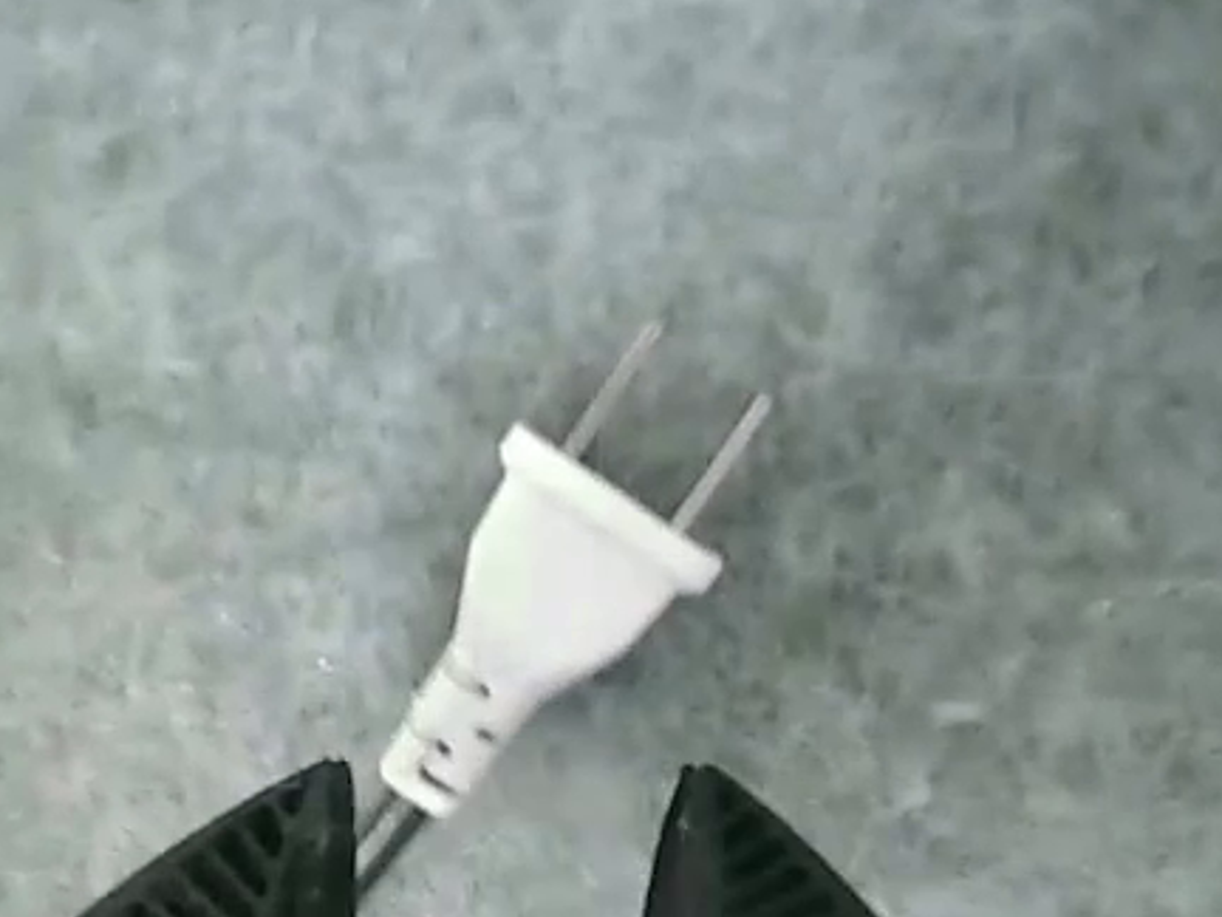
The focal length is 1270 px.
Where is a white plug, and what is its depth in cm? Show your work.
Pixel: (578, 567)
Edge pixels: (470, 543), (661, 616)
Size in pixels = sqrt((661 - 470)^2 + (616 - 543)^2) = 204 px
Physical size: about 2.0 cm
Depth = focal length * physical size / size in pixels = 1270 * 2.0 / 204 = 12.5 cm
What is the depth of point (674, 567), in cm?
11.9
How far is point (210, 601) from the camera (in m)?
0.141
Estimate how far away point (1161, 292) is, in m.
0.124
